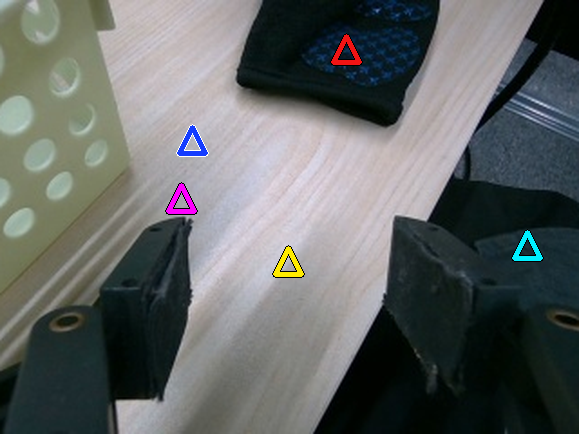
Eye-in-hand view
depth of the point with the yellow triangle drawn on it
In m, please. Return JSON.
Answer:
{"result_m": 0.134}
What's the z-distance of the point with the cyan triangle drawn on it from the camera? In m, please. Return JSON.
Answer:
{"result_m": 0.247}
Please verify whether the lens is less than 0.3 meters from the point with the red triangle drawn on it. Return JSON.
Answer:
{"result": true}
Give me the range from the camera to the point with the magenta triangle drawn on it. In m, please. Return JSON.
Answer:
{"result_m": 0.140}
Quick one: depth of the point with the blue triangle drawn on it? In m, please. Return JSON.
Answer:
{"result_m": 0.153}
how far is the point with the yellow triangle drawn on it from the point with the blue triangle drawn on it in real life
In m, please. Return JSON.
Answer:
{"result_m": 0.062}
